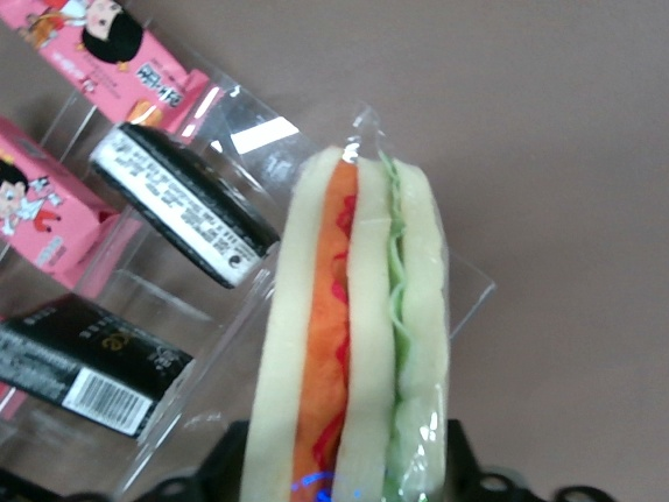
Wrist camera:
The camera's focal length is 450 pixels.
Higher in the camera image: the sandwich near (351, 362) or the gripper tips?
the sandwich near (351, 362)
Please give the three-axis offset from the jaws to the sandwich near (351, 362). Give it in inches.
right by 0.1 in; up by 1.3 in; back by 1.0 in
